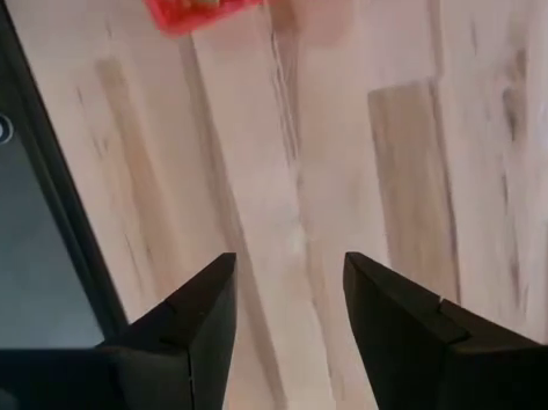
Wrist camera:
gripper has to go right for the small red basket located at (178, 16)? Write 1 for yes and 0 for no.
0
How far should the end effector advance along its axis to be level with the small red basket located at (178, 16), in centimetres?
about 8.3 centimetres
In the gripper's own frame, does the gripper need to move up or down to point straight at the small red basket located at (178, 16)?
up
